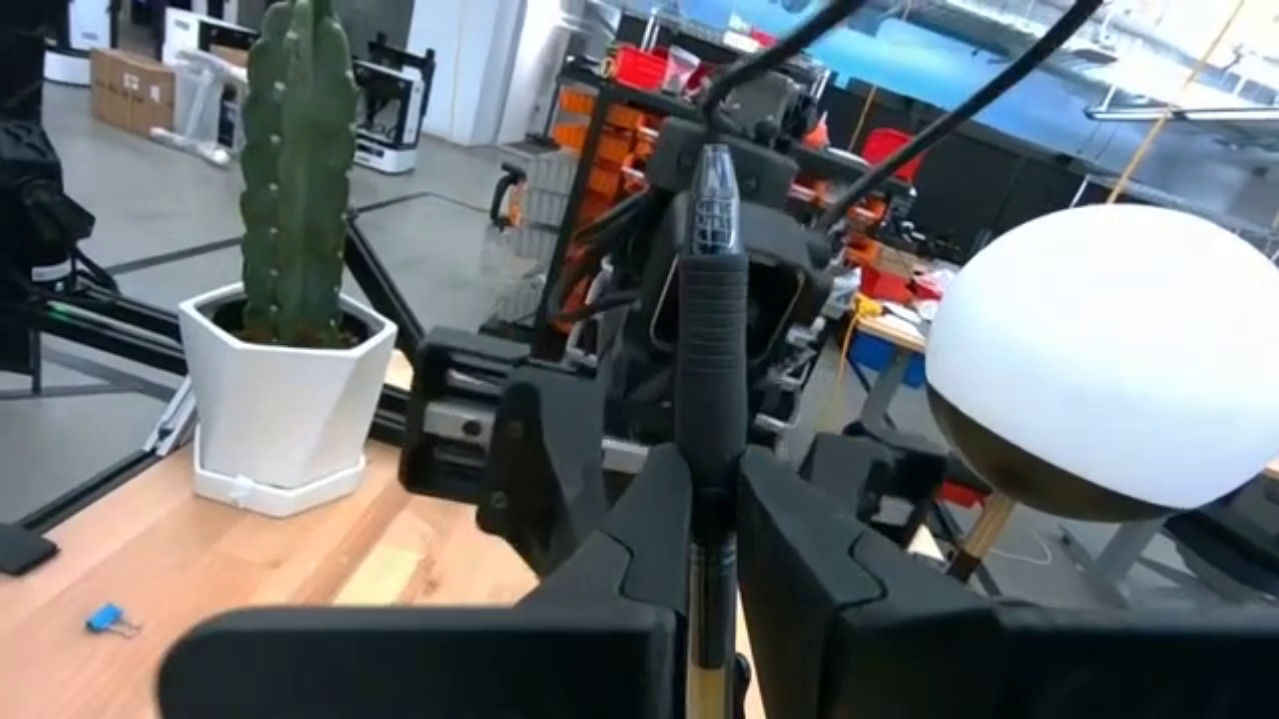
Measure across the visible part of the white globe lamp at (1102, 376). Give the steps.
True size: about 18.4 cm
Edge pixels: (1102, 206), (1102, 520)
Size in the image = 520 - 206 = 314 px
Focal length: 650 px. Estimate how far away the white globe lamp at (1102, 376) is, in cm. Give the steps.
Depth = focal length * true size / size in the image = 650 * 18.4 / 314 = 38.1 cm
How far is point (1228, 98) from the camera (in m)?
4.017
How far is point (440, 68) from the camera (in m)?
5.095
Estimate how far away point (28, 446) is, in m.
1.528
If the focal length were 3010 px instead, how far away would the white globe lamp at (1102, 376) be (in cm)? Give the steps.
Depth = focal length * true size / size in the image = 3010 * 18.4 / 314 = 176.4 cm
